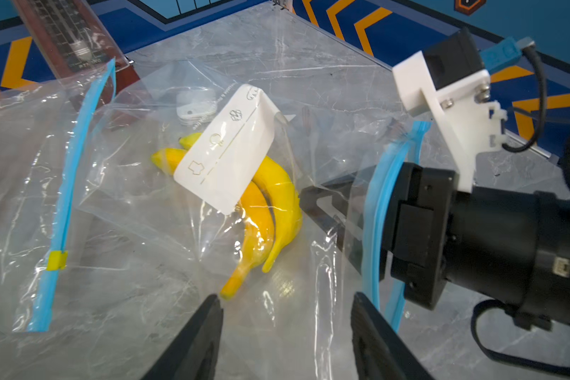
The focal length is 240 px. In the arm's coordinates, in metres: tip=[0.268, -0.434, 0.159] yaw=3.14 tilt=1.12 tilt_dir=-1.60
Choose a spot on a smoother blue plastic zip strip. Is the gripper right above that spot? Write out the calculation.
Smoother blue plastic zip strip: at (40, 318)
Where the gripper would land: (278, 337)
Error right in the image ~ -0.180 m
Error up in the image ~ 0.008 m
Image right, in the arm's axes = (cos(yaw), sin(yaw)) = (cos(3.14), sin(3.14)) = (-1.000, 0.002)
Image up, in the arm's axes = (-sin(yaw), cos(yaw)) = (-0.002, -1.000)
Move = error right * image right + error up * image up = -0.180 * (-1.000, 0.002) + 0.008 * (-0.002, -1.000) = (0.180, -0.008) m
New position = tip + move = (0.268, -0.434) + (0.180, -0.008) = (0.448, -0.442) m
Length of the move = sqrt(0.180**2 + (-0.008)**2) = 0.180 m
Lined up (within 0.02 m)? 0.180 >= 0.02, so no
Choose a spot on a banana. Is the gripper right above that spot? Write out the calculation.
Banana: at (272, 180)
Where the gripper would land: (278, 337)
Error right in the image ~ -0.011 m
Error up in the image ~ 0.120 m
Image right, in the arm's axes = (cos(yaw), sin(yaw)) = (cos(3.14), sin(3.14)) = (-1.000, 0.002)
Image up, in the arm's axes = (-sin(yaw), cos(yaw)) = (-0.002, -1.000)
Move = error right * image right + error up * image up = -0.011 * (-1.000, 0.002) + 0.120 * (-0.002, -1.000) = (0.011, -0.120) m
New position = tip + move = (0.268, -0.434) + (0.011, -0.120) = (0.279, -0.554) m
Length of the move = sqrt(0.011**2 + (-0.120)**2) = 0.121 m
Lined up (within 0.02 m)? 0.121 >= 0.02, so no
